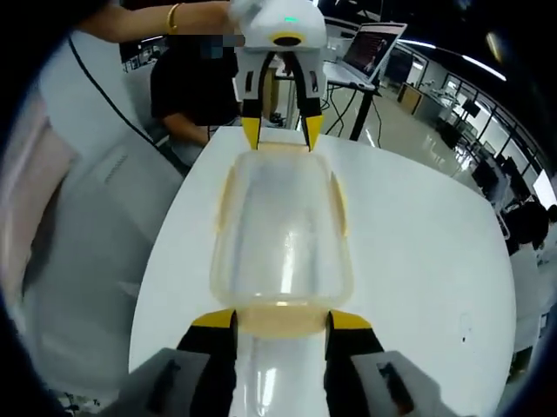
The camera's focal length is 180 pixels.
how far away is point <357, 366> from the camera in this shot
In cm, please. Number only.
5.1
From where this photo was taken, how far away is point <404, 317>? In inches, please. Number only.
7.9
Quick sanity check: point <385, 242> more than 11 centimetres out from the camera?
yes
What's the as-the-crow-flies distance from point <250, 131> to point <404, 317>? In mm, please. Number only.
331
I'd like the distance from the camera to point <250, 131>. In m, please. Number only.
0.189
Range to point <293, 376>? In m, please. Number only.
0.161
